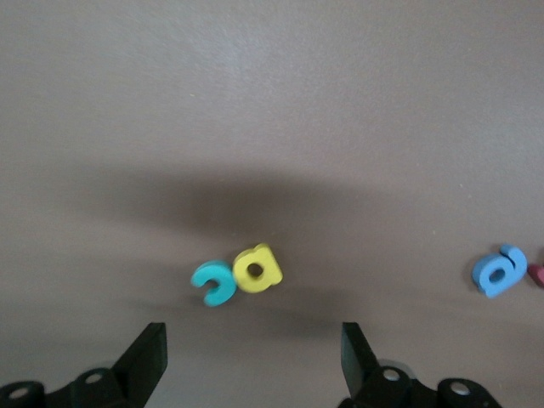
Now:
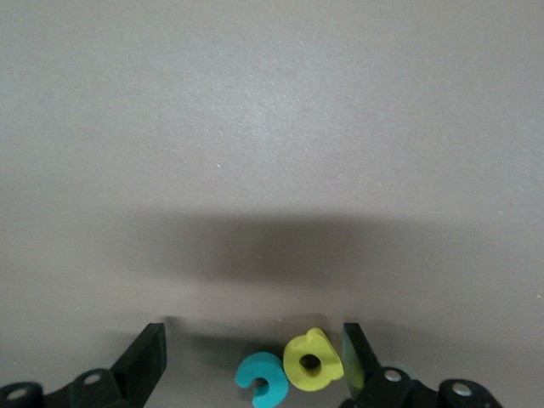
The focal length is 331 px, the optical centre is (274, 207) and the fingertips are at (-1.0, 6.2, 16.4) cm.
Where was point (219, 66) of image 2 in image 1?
[200, 2]
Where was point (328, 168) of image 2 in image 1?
[287, 111]
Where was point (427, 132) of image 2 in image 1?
[371, 90]
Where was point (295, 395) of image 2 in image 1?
[240, 296]
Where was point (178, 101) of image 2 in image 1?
[159, 29]
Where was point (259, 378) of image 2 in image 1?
[212, 280]
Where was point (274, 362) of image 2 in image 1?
[226, 268]
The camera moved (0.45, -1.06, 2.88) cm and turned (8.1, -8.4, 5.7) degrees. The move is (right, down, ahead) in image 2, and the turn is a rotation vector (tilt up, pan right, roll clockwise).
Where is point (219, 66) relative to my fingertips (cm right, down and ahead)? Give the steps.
Match in image 1: (200, 2)
Lens distortion: small
With the camera's turn undone = (200, 2) rotated by (-8.1, 8.4, -5.7) degrees = (237, 71)
Parallax in x = 237 - 219 = 18 px
Pixels from centre = 237 - 274 = -37 px
Depth = (focal length * move right - pixels from centre * move ahead) / parallax = (331 * 0.45 - (-37) * 2.88) / 18 = (148.95 - (-106.56)) / 18 = 255.51 / 18 = 14.2 cm
Right of the camera = (x - centre x) * depth / focal length = (219 - 274) * 14.2 / 331 = -2.4 cm
Down from the camera = (y - centre y) * depth / focal length = (66 - 207) * 14.2 / 331 = -6.0 cm
Offset = (right, down, depth) - fingertips = (-2.4, -6.0, 14.2) - (-1.0, 6.2, 16.4) = (-1.4, -12.2, -2.2) cm
Would the fingertips close on that exact spot? no
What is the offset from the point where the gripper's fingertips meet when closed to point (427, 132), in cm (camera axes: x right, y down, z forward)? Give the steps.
Match in image 1: (371, 90)
Lens distortion: small
With the camera's turn undone = (371, 90) rotated by (-8.1, 8.4, -5.7) degrees = (411, 124)
Parallax in x = 411 - 427 = -16 px
Pixels from centre = 411 - 274 = 137 px
Depth = (focal length * move right - pixels from centre * move ahead) / parallax = (331 * 0.45 - 137 * 2.88) / (-16) = (148.95 - 394.56) / (-16) = -245.61 / (-16) = 15.4 cm
Right of the camera = (x - centre x) * depth / focal length = (427 - 274) * 15.4 / 331 = 7.1 cm
Down from the camera = (y - centre y) * depth / focal length = (132 - 207) * 15.4 / 331 = -3.5 cm
Offset = (right, down, depth) - fingertips = (7.1, -3.5, 15.4) - (-1.0, 6.2, 16.4) = (8.1, -9.7, -1.0) cm
Would the fingertips close on that exact spot? no
